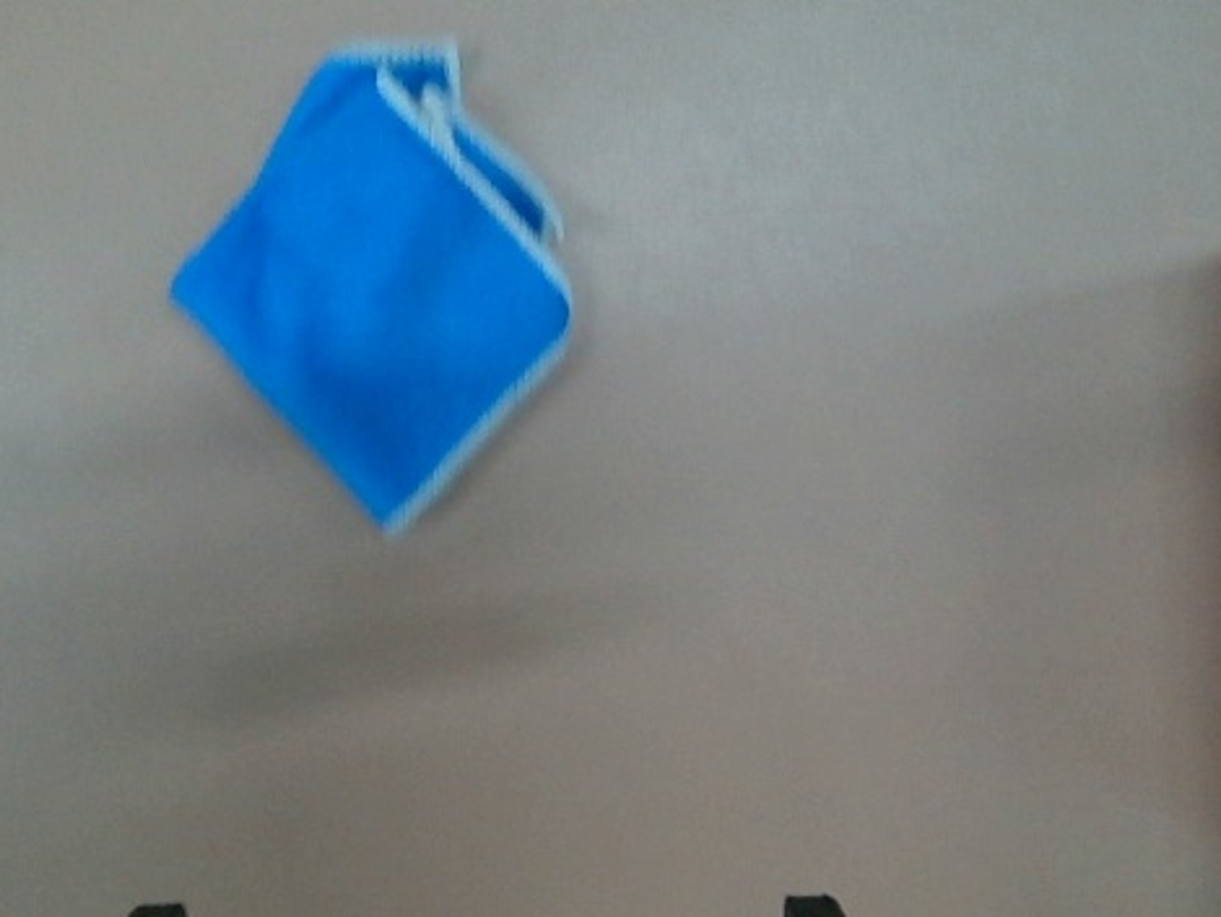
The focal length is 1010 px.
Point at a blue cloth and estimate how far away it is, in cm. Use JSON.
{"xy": [383, 289], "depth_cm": 40.2}
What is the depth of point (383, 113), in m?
0.38
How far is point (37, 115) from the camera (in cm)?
40.0
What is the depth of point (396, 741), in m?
0.47
